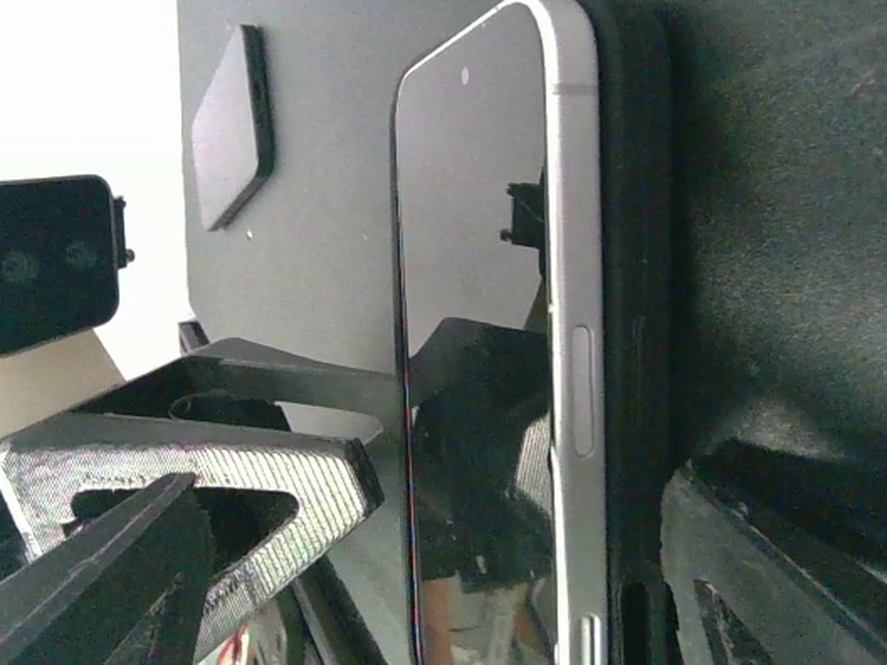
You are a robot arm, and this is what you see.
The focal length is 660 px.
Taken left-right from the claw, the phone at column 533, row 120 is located 1.2 centimetres to the right.
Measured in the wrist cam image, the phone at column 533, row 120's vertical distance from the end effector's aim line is 5.2 centimetres up.
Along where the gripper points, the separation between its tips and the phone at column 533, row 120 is 1.7 centimetres.
